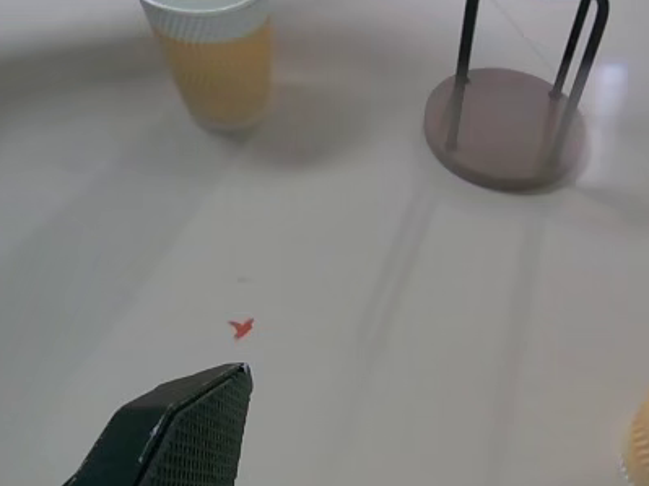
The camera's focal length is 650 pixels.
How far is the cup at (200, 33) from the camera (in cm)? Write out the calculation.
Real span ≈ 5.9 cm
Edge pixels: (156, 35), (270, 32)
Span in pixels = sqrt((270 - 156)^2 + (35 - 32)^2) = 114 px
Distance = focal length * real span / span in pixels = 650 * 5.9 / 114 = 33.6 cm
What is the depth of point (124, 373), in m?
0.304
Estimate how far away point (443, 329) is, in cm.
33.4
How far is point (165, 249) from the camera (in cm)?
34.3
